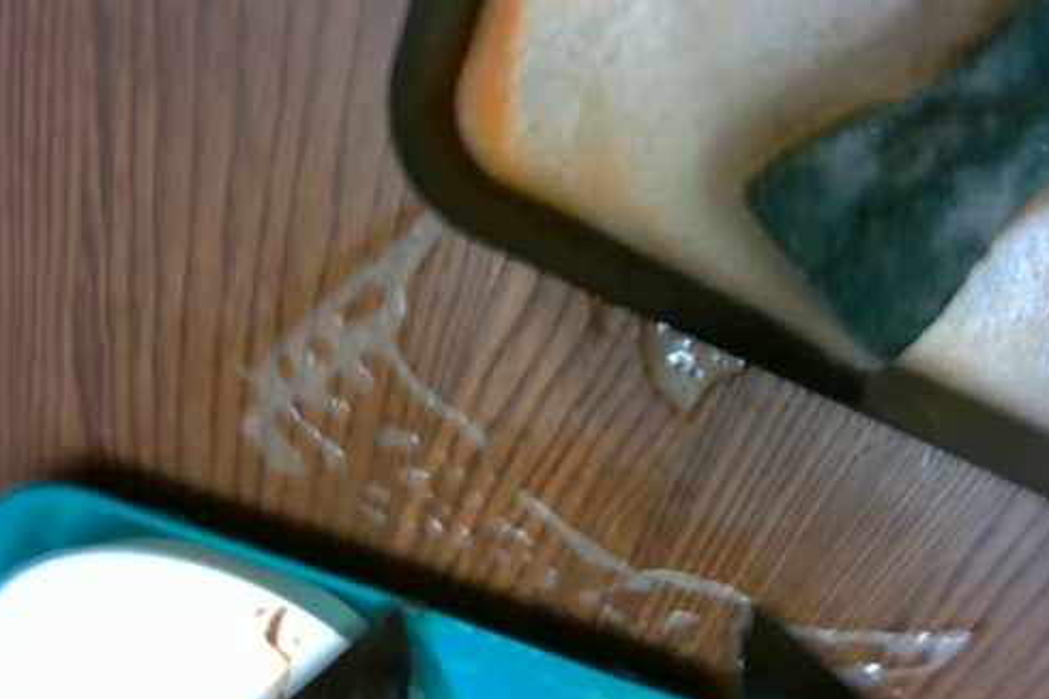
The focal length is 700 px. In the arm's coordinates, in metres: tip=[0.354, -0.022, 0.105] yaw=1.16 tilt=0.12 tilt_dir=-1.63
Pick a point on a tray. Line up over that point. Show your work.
Tray: pixel (509, 221)
Going straight down, the gripper lands at: (619, 327)
Offset right in the image ≈ -0.026 m
Offset up in the image ≈ 0.034 m
Image right, in the arm's axes = (cos(yaw), sin(yaw)) = (cos(1.16), sin(1.16)) = (0.399, 0.917)
Image up, in the arm's axes = (-sin(yaw), cos(yaw)) = (-0.917, 0.399)
Move = offset right × image right + offset up × image up = -0.026 × (0.399, 0.917) + 0.034 × (-0.917, 0.399) = (-0.042, -0.010) m
Goal = tip + move = (0.354, -0.022) + (-0.042, -0.010) = (0.312, -0.032) m
Length of the move = √((-0.042)² + (-0.010)²) = 0.043 m
Lined up before the move (within 0.02 m)? 0.043 ≥ 0.02, so no
